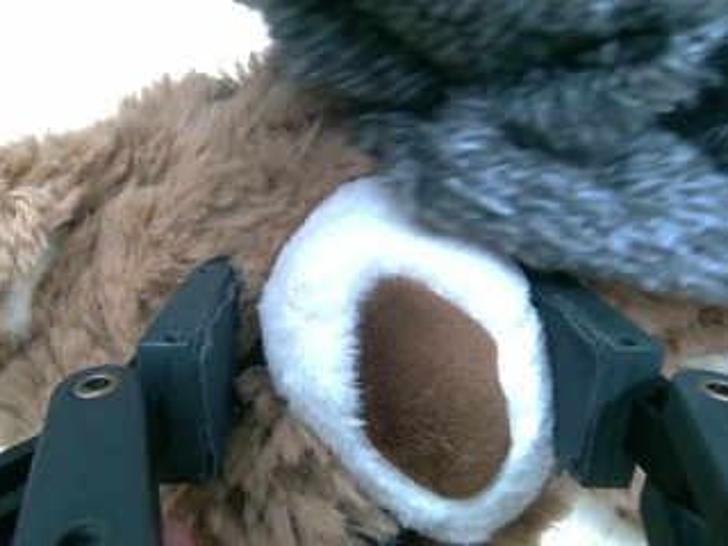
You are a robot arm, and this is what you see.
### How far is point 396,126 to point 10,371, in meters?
Straight line: 0.121 m.

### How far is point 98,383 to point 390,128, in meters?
Straight line: 0.081 m.

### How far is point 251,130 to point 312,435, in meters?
Straight line: 0.078 m.

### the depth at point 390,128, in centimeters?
It's roughly 11.5 cm from the lens.

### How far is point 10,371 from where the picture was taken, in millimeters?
128 mm from the camera.

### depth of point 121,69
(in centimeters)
Around 23.0 cm.

